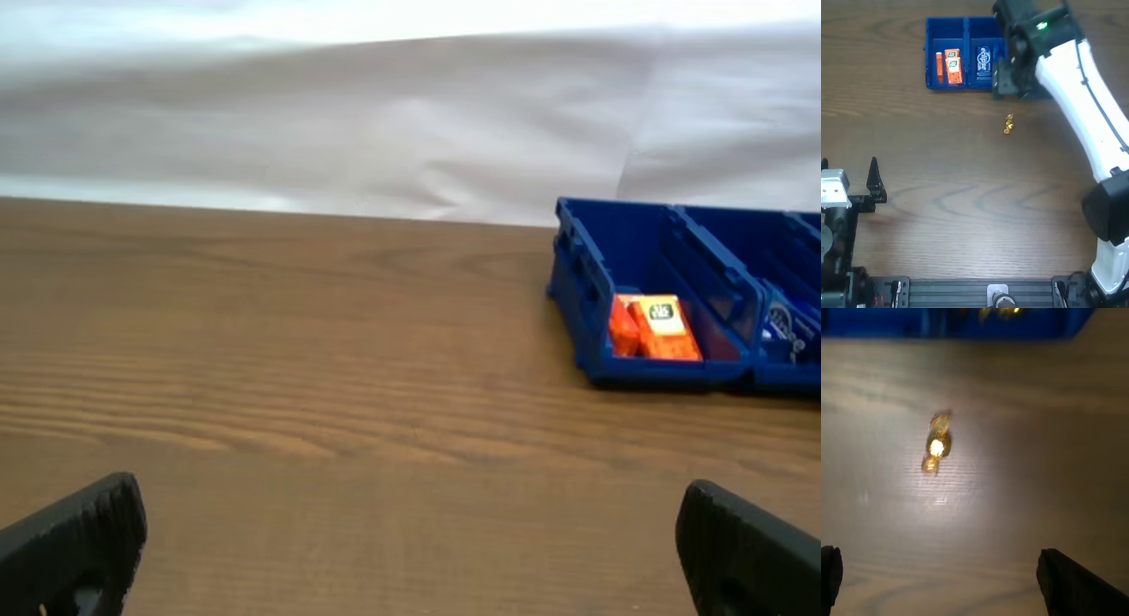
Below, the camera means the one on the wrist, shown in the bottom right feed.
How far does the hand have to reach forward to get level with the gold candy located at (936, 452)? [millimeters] 162 mm
